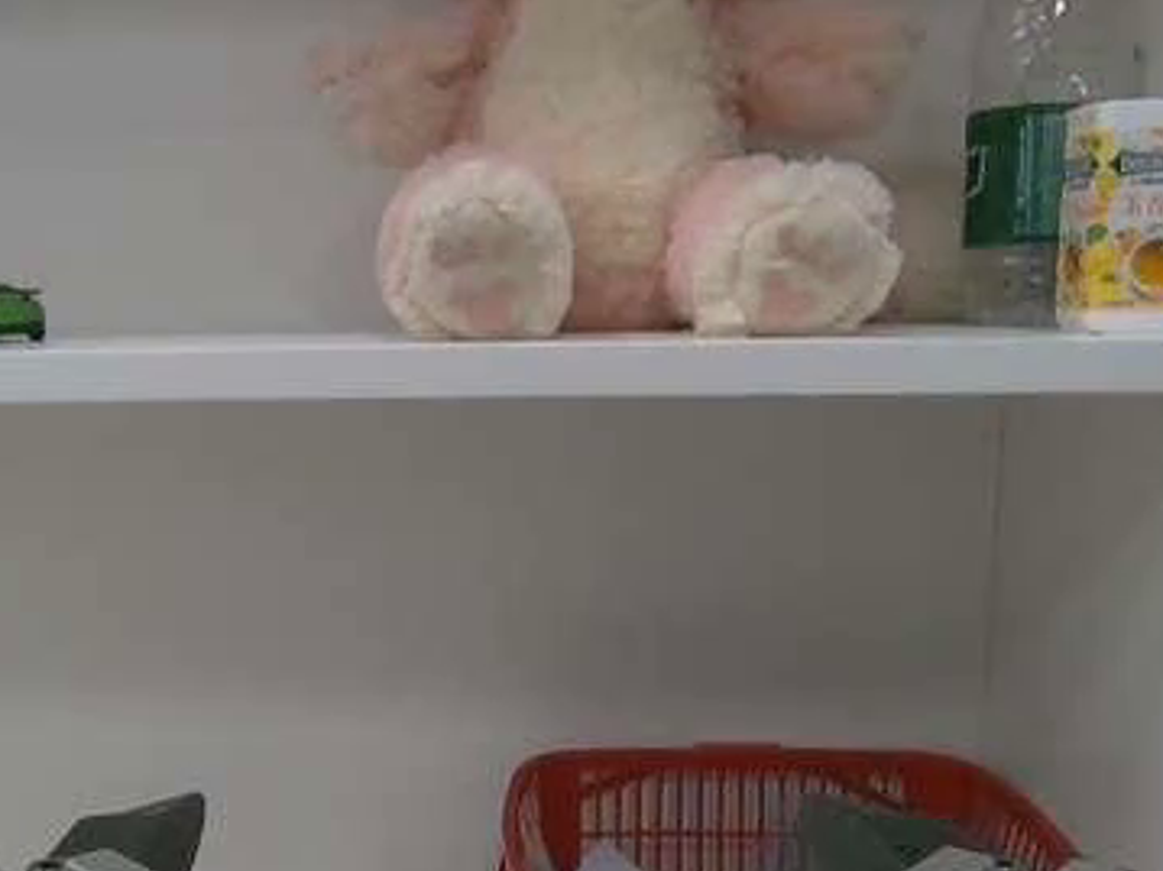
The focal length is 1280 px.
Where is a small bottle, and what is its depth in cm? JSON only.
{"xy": [1051, 56], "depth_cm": 49.6}
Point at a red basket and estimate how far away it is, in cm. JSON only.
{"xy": [711, 814], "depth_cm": 69.5}
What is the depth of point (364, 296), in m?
0.672
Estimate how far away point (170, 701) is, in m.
0.724
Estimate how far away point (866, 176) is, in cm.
44.1
